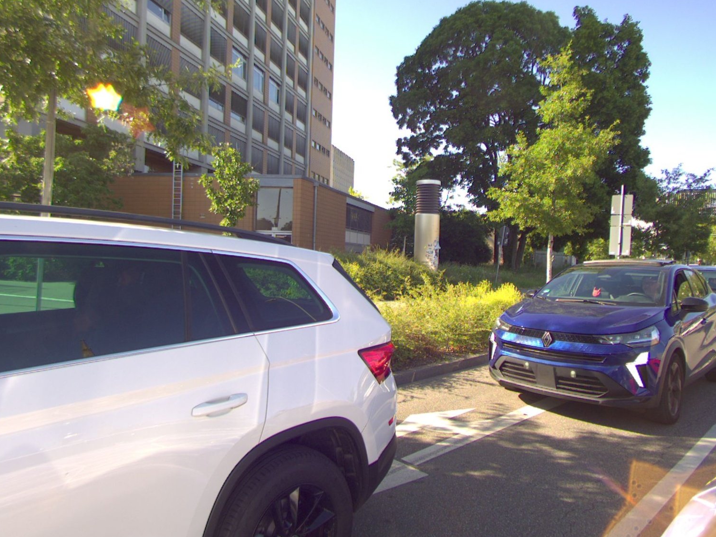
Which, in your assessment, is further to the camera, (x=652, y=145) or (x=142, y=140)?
(x=652, y=145)

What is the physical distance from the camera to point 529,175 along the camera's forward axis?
11.2 metres

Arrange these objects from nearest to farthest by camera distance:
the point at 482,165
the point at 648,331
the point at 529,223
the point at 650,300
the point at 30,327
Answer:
the point at 30,327 → the point at 648,331 → the point at 650,300 → the point at 529,223 → the point at 482,165

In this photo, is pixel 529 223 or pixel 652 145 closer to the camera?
pixel 529 223

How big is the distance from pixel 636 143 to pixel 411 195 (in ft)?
52.5

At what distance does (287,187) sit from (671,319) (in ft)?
66.7

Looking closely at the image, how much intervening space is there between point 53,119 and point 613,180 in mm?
35232

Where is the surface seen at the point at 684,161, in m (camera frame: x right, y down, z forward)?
(13.28, -4.21, 20.21)

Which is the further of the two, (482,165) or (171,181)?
(482,165)

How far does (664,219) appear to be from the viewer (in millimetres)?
19523

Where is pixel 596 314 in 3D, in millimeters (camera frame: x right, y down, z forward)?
(2369, 447, 4902)

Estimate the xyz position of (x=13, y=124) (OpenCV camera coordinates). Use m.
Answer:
(-3.29, -1.33, 4.31)

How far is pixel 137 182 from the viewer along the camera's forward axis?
24.2 metres

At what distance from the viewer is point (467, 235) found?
42335 millimetres

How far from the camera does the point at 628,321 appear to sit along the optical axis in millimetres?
4645

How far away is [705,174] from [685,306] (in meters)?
29.4

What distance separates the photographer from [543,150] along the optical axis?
38.4 ft

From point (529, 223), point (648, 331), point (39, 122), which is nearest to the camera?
point (39, 122)

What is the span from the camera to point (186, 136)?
4.37 meters

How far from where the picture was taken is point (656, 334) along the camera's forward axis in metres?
4.64

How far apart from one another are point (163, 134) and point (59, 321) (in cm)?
237

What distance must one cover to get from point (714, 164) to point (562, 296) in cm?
2956

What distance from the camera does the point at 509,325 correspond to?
5.33m
